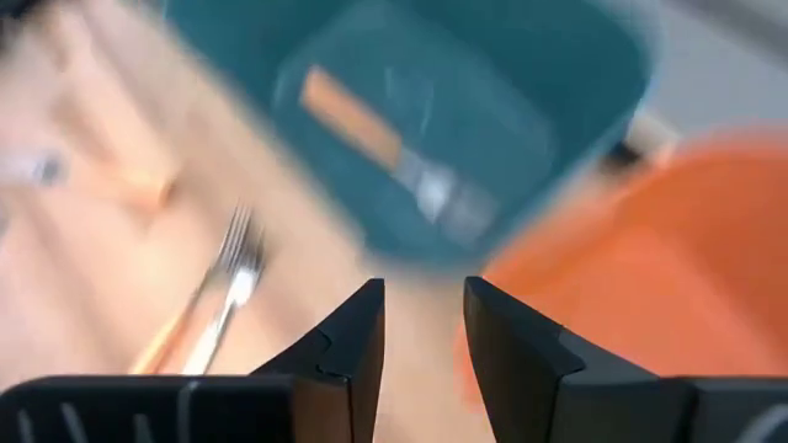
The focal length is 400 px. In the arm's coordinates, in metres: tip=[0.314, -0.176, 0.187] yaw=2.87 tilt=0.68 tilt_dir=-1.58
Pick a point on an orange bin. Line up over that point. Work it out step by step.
Orange bin: at (658, 275)
Spot straight below the gripper: (459, 324)
Error right in the picture: about 0.136 m
Error up in the picture: about 0.032 m
Picture right, in the arm's axes = (cos(yaw), sin(yaw)) = (cos(2.87), sin(2.87)) = (-0.963, 0.268)
Picture up, in the arm's axes = (-sin(yaw), cos(yaw)) = (-0.268, -0.963)
Move = error right * picture right + error up * picture up = 0.136 * (-0.963, 0.268) + 0.032 * (-0.268, -0.963) = (-0.140, 0.006) m
Goal = tip + move = (0.314, -0.176) + (-0.140, 0.006) = (0.174, -0.170) m
Length of the move = sqrt((-0.140)^2 + 0.006^2) = 0.140 m
Lined up to begin with (within 0.02 m)? 0.140 >= 0.02, so no
